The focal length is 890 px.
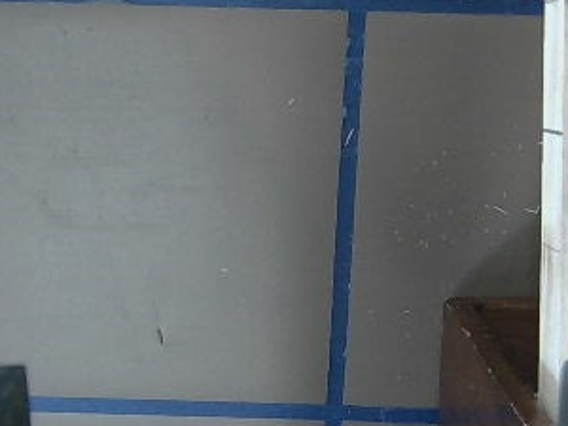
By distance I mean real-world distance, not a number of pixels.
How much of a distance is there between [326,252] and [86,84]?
0.163m

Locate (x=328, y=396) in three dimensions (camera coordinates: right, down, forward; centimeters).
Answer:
(2.5, 10.6, 52.4)

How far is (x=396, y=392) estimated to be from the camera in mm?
525

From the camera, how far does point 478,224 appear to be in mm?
501

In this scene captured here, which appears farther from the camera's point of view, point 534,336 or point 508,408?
point 534,336

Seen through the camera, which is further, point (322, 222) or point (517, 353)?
point (322, 222)

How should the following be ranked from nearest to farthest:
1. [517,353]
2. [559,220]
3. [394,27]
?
[559,220] → [517,353] → [394,27]

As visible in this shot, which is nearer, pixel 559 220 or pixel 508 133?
pixel 559 220

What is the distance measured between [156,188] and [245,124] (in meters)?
0.061

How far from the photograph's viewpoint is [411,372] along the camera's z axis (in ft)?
1.713

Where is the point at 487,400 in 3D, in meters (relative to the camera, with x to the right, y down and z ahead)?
(0.094, 0.087, 0.425)

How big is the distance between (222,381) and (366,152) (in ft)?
0.514

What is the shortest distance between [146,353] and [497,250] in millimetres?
207

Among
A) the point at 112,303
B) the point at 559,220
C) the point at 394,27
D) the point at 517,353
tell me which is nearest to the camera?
the point at 559,220

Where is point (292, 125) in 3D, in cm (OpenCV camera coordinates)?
(0.5, -4.8, 48.3)

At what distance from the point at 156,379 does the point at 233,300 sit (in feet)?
0.218

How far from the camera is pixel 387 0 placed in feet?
1.534

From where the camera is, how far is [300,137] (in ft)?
1.589

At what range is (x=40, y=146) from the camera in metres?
0.479

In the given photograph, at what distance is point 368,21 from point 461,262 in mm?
145

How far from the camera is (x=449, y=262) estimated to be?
19.93 inches

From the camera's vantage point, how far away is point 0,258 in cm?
49.4

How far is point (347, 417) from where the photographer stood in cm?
52.8
